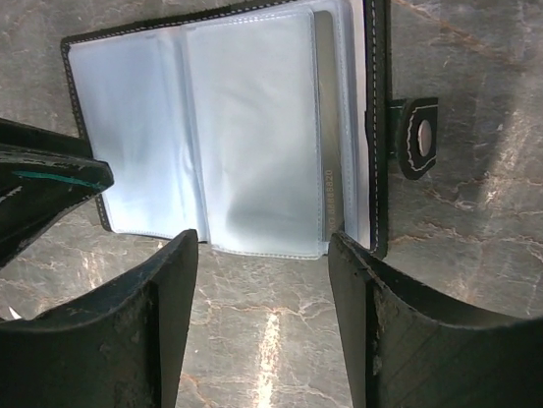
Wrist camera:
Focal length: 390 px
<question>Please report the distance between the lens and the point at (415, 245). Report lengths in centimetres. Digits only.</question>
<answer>15.3</answer>
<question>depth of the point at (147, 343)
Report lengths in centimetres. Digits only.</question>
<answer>8.7</answer>
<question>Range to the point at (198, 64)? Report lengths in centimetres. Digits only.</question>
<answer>15.6</answer>
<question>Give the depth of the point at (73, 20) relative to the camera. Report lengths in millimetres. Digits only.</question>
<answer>187</answer>
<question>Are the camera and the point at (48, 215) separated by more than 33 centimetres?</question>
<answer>No</answer>
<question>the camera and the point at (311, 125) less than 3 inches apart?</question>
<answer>No</answer>
